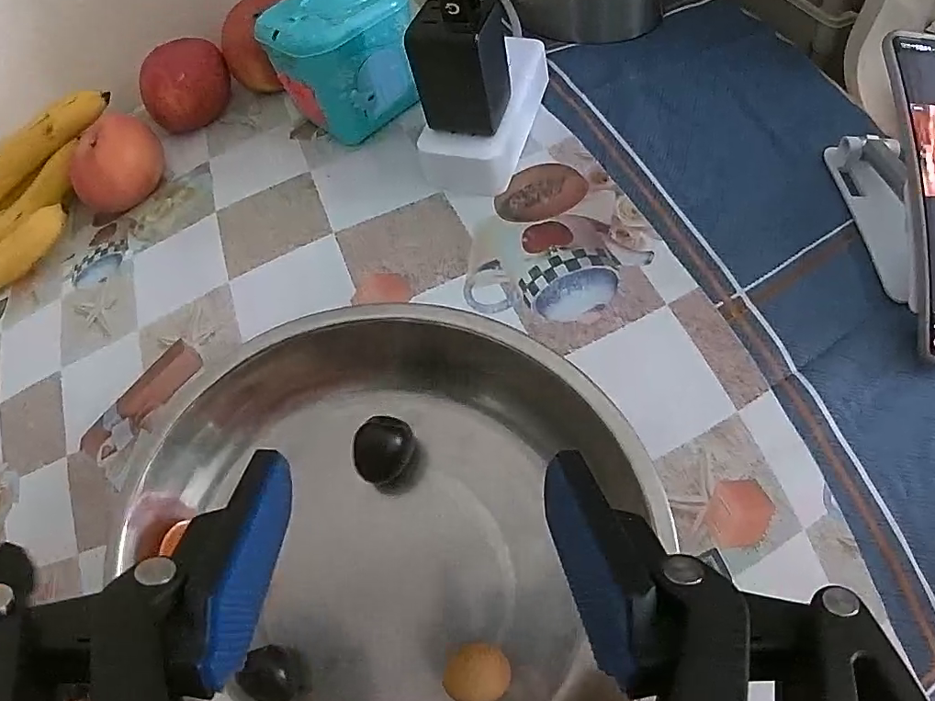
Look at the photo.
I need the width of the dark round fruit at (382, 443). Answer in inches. around 1 inch
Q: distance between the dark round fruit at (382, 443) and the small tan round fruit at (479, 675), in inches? around 4 inches
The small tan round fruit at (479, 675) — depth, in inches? around 7 inches
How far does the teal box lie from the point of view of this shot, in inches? around 11 inches
